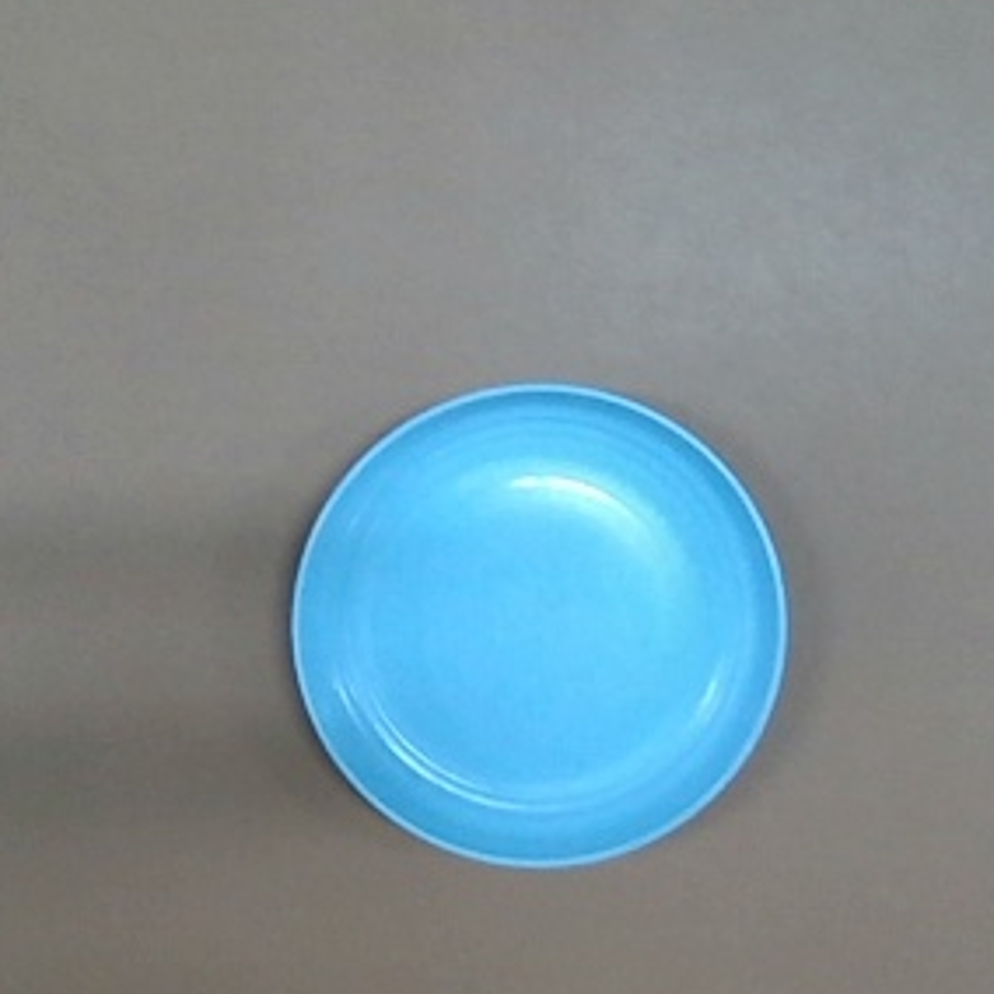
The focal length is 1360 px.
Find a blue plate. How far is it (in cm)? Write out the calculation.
Position in the image: (540, 624)
Endpoints: (292, 626), (789, 626)
Span in pixels = 789 - 292 = 497 px
True span ≈ 20.1 cm
Distance from the camera = focal length × true span / span in pixels = 1360 × 20.1 / 497 = 55.0 cm
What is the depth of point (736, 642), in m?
0.563
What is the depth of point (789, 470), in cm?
55.9
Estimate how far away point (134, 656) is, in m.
0.572
